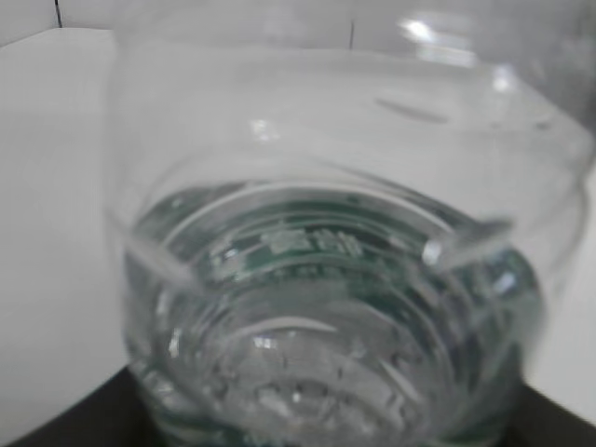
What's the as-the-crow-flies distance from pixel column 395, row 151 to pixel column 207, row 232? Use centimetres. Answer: 17.2 centimetres.
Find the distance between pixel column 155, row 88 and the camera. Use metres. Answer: 0.400 metres.
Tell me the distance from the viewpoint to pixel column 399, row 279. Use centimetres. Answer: 21.0 centimetres.
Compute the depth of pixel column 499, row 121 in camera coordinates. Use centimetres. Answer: 42.3 centimetres.
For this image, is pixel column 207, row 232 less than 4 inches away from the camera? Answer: No.
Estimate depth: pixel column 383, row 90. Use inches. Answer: 18.4 inches.
